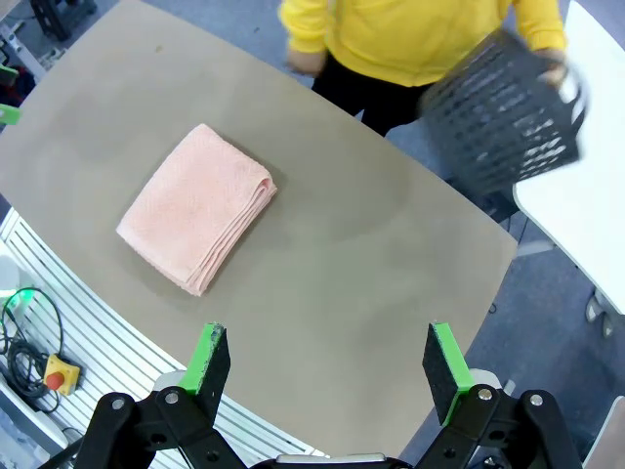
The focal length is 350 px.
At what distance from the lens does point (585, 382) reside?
1.598 meters

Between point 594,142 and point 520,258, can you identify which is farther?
point 520,258

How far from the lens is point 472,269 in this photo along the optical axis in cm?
69.0

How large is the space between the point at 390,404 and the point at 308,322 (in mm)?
230

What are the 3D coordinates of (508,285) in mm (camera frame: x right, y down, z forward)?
(999, 228, 1628)

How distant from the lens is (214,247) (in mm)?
582

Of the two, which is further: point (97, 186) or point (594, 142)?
point (594, 142)

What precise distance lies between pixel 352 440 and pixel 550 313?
5.279 feet

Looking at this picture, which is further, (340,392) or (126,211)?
(340,392)

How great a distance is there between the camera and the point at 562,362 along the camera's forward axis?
160.1 centimetres

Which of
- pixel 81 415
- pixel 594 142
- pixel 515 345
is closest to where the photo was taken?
pixel 81 415

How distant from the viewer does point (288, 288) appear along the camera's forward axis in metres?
0.641

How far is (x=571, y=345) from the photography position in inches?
63.88

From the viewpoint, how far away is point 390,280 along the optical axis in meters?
0.665

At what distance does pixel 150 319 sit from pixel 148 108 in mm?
434

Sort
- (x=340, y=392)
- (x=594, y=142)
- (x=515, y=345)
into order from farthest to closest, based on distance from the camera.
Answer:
(x=515, y=345) → (x=594, y=142) → (x=340, y=392)

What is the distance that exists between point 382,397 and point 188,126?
660 millimetres

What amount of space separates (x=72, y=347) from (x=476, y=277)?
948 mm

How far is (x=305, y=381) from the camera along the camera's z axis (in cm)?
61.8

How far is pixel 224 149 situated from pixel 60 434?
0.789 m

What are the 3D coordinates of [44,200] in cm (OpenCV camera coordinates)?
(-58.5, -8.8, 60.7)

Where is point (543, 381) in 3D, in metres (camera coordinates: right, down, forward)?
(1.276, 0.779, 1.571)

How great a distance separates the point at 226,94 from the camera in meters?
0.686
